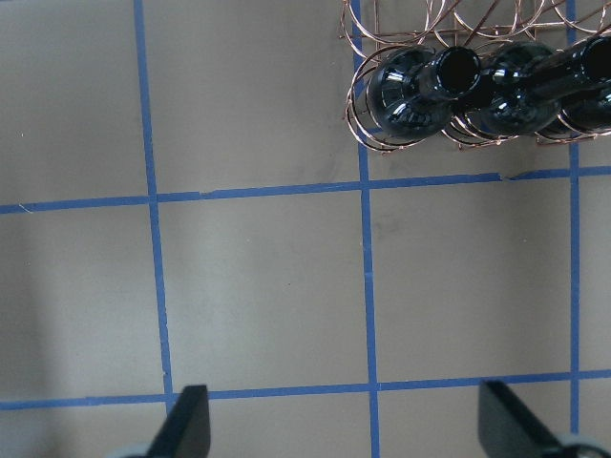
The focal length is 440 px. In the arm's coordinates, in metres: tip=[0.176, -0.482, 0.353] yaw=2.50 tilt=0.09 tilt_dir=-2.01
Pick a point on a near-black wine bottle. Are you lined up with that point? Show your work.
Near-black wine bottle: at (410, 93)
Spot straight below the gripper: (324, 270)
Error right in the image ≈ 0.062 m
Error up in the image ≈ 0.149 m
Image right, in the arm's axes = (cos(yaw), sin(yaw)) = (cos(2.50), sin(2.50)) = (-0.801, 0.598)
Image up, in the arm's axes = (-sin(yaw), cos(yaw)) = (-0.598, -0.801)
Move = error right * image right + error up * image up = 0.062 * (-0.801, 0.598) + 0.149 * (-0.598, -0.801) = (-0.139, -0.082) m
New position = tip + move = (0.176, -0.482) + (-0.139, -0.082) = (0.037, -0.564) m
Distance to move = sqrt((-0.139)^2 + (-0.082)^2) = 0.161 m
Lined up (within 0.02 m)? 0.161 >= 0.02, so no
